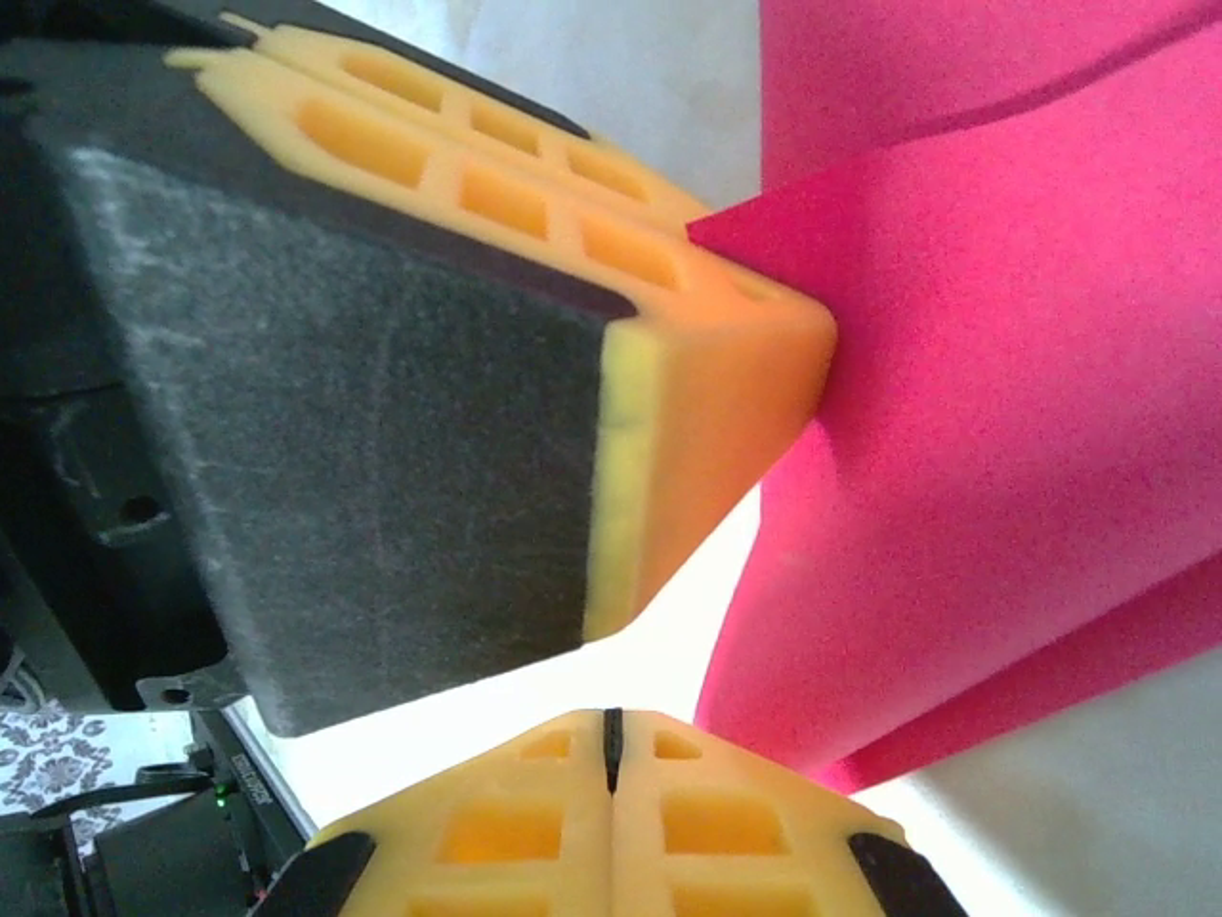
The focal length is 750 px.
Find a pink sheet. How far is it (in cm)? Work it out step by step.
Pixel: (1003, 476)
Edges: (956, 131), (963, 745)
Size in the image = sqrt((963 - 956)^2 + (745 - 131)^2) = 614 px
Real size ≈ 6.7 cm
Depth = focal length * real size / size in the image = 750 * 6.7 / 614 = 8.2 cm
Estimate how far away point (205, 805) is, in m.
0.35
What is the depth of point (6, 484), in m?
0.06
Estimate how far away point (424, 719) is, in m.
0.20
